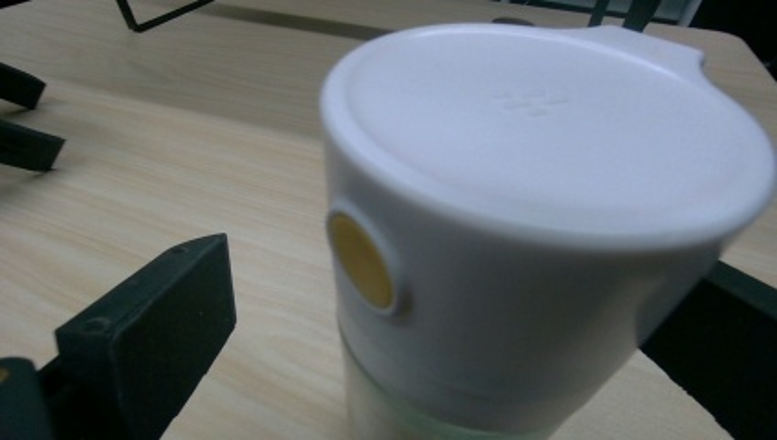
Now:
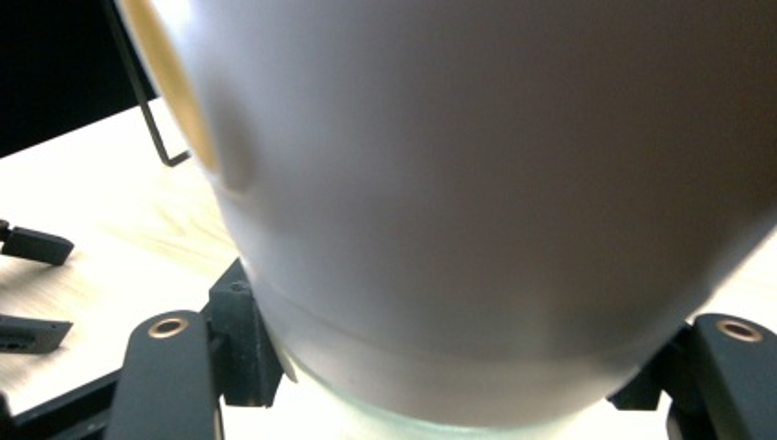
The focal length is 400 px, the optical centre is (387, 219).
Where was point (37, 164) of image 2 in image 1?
out of view
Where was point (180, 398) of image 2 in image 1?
out of view
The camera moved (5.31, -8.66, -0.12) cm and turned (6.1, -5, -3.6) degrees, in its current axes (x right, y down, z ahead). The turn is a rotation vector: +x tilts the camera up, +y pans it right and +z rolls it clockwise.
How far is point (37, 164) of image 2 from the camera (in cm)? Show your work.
In image 1: out of view, so can't triangulate
Depth ≈ 45.2 cm
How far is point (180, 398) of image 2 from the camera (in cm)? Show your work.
In image 1: out of view, so can't triangulate
Depth ≈ 5.6 cm
